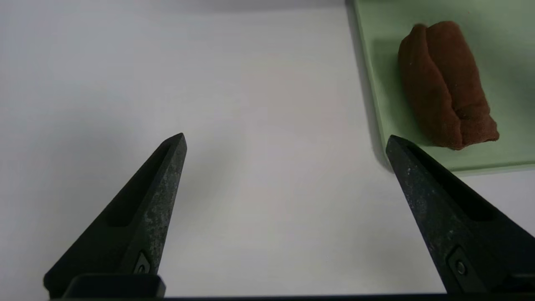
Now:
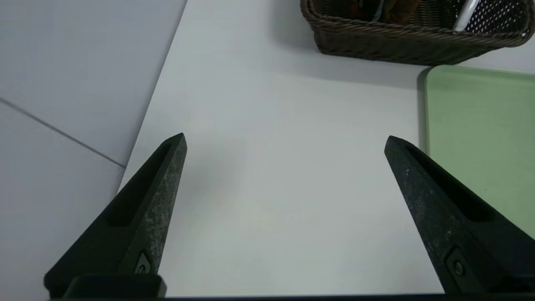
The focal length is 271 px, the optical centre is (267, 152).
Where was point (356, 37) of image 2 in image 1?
out of view
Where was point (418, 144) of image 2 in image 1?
[355, 71]
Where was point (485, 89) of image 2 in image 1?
out of view
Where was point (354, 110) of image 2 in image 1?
[273, 45]
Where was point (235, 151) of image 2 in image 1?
[129, 129]
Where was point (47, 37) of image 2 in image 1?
out of view
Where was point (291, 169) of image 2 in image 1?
[208, 136]
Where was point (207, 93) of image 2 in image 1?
[74, 58]
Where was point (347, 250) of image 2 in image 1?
[296, 219]
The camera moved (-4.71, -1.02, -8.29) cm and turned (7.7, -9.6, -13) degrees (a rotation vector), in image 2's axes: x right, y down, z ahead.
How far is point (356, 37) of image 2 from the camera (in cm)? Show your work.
Same point in image 1: out of view, so can't triangulate
Estimated depth ≈ 37.3 cm
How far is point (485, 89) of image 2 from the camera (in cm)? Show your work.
Same point in image 1: out of view, so can't triangulate
Estimated depth ≈ 41.4 cm
